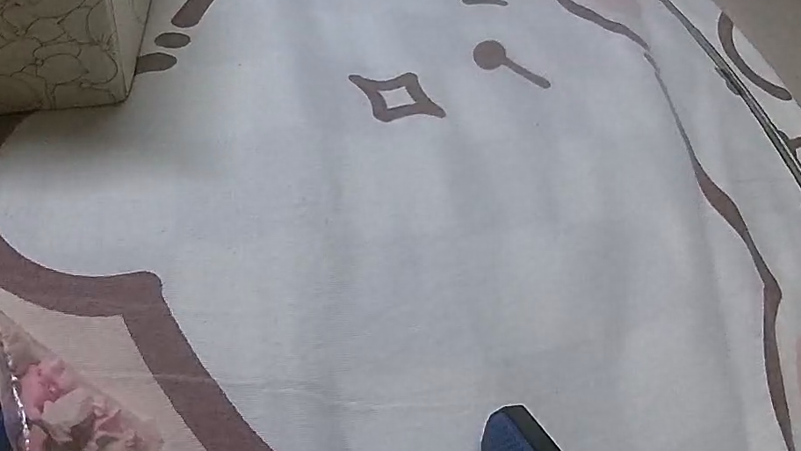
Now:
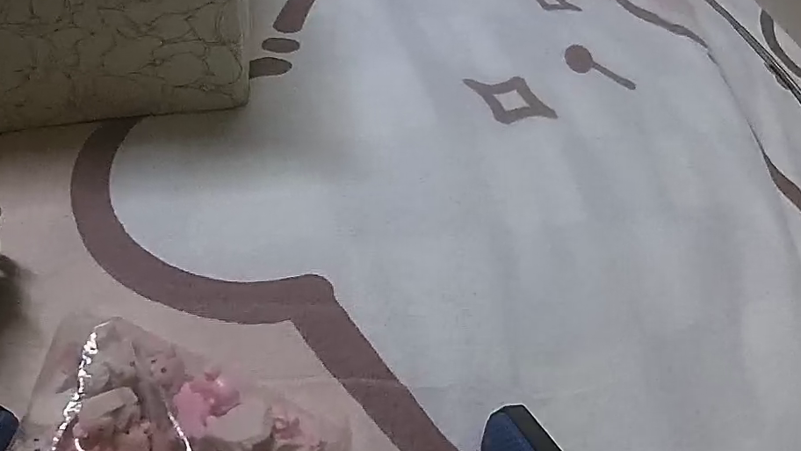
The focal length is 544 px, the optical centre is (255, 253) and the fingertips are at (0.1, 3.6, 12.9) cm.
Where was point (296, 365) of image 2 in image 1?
[119, 358]
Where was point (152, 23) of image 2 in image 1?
[29, 26]
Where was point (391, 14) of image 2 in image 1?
[287, 9]
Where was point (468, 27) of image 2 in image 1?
[371, 22]
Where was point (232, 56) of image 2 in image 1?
[105, 56]
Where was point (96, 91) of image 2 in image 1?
out of view
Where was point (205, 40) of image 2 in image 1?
[79, 41]
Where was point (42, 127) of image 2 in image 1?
out of view
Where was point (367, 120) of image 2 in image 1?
[232, 118]
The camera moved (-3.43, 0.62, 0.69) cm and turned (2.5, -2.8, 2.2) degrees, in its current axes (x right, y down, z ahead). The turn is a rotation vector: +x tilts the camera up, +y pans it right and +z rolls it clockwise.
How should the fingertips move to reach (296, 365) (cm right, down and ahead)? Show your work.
Same point in image 1: (119, 358)
Lens distortion: small
Corrected for the turn = (119, 358) rotated by (-2.5, 2.8, -2.2) degrees = (150, 386)
Disparity in x = 150 - 296 = -146 px
Pixels from centre = 150 - 255 = -105 px
Depth = (focal length * move right - pixels from centre * move ahead) / disparity = (544 * (-3.43) - (-105) * 0.69) / (-146) = (-1865.92 - (-72.45)) / (-146) = -1793.47 / (-146) = 12.3 cm
Right of the camera = (x - centre x) * depth / focal length = (296 - 255) * 12.3 / 544 = 0.9 cm
Down from the camera = (y - centre y) * depth / focal length = (365 - 253) * 12.3 / 544 = 2.5 cm
Offset = (right, down, depth) - fingertips = (0.9, 2.5, 12.3) - (0.1, 3.6, 12.9) = (0.8, -1.1, -0.6) cm
Between the fingers? maybe
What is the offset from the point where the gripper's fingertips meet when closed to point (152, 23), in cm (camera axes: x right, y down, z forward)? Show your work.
Same point in image 1: (29, 26)
Lens distortion: too large to triangulate
Depth ~ 14.3 cm
Right of the camera ~ -2.9 cm
Down from the camera ~ -6.5 cm
Offset = (right, down, depth) - fingertips = (-2.9, -6.5, 14.3) - (0.1, 3.6, 12.9) = (-3.0, -10.1, 1.4) cm
Between the fingers? no
